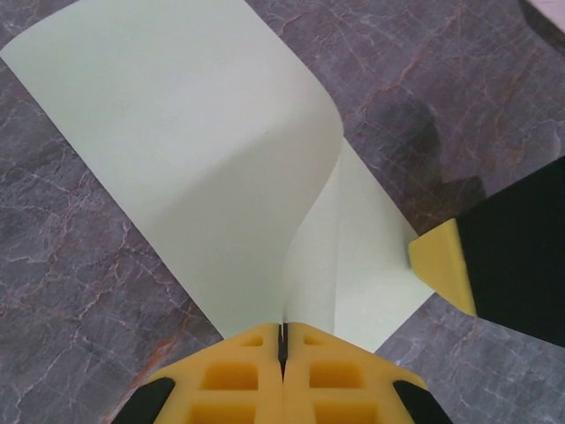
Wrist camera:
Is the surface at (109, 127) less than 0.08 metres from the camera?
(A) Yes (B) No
B
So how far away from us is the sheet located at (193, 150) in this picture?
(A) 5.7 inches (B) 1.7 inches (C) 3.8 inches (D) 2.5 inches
A
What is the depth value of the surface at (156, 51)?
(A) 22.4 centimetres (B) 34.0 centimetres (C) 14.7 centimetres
C
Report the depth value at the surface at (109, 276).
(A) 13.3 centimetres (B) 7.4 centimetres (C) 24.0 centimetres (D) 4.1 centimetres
A
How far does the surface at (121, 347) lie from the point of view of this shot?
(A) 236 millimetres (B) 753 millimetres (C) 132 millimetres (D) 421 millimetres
C
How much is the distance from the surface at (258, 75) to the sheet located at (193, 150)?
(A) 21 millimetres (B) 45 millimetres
B
